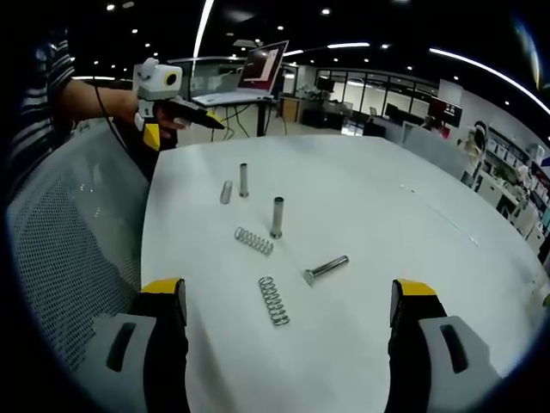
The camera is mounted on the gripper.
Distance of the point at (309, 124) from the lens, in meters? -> 4.719
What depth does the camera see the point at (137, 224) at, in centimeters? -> 23.4
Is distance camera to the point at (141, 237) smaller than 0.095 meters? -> no
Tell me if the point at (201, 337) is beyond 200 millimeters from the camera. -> no
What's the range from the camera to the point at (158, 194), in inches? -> 11.5
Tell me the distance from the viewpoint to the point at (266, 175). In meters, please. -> 0.388
